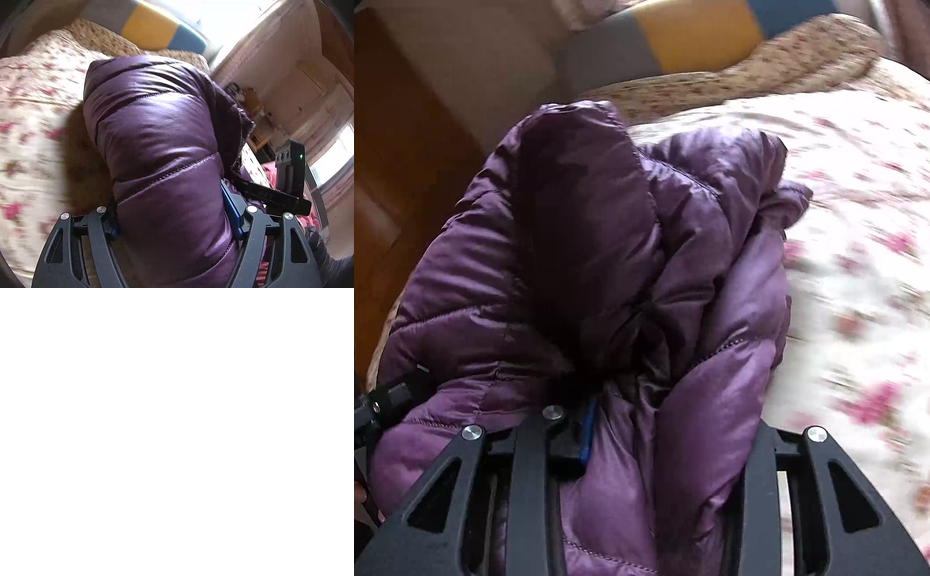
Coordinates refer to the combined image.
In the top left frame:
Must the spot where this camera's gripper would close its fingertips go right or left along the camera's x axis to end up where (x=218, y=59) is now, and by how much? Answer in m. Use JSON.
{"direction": "right", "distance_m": 0.442}

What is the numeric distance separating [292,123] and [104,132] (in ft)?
9.640

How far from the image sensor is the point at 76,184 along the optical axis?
11.0cm

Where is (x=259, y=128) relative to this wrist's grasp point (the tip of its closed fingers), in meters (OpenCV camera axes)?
(1.248, -0.347, 1.657)

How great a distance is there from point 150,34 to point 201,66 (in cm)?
51.4

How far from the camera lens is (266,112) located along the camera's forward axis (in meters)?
2.279

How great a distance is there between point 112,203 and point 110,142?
0.143 feet

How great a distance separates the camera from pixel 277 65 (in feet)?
5.107

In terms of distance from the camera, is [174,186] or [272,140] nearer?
[174,186]

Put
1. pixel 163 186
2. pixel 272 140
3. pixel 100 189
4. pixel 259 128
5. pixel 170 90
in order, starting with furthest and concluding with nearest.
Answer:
1. pixel 272 140
2. pixel 259 128
3. pixel 100 189
4. pixel 170 90
5. pixel 163 186

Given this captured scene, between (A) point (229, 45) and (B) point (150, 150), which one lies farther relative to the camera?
(A) point (229, 45)

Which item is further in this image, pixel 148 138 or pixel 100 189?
pixel 100 189

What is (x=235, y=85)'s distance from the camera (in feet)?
5.738

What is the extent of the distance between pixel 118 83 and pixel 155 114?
0.050 metres

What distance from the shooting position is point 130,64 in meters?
0.109

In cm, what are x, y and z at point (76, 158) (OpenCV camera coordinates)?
(-11.4, 1.1, 12.5)

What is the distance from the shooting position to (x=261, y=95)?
7.025 feet

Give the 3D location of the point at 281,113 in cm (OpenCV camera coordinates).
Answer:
(205.9, -70.5, 204.1)

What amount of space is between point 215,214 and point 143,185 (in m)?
0.047

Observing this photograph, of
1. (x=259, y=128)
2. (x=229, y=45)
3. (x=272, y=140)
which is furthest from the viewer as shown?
(x=272, y=140)

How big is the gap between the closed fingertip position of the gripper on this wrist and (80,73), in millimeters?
294

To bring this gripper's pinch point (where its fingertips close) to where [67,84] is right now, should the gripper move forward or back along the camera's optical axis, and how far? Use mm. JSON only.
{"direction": "forward", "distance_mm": 39}

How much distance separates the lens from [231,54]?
112.7 centimetres

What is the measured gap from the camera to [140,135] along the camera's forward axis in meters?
0.078

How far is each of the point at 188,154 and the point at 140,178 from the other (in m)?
0.031

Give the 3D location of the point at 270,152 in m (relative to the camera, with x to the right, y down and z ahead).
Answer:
(1.773, 0.074, 2.146)

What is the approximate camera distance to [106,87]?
0.099 metres
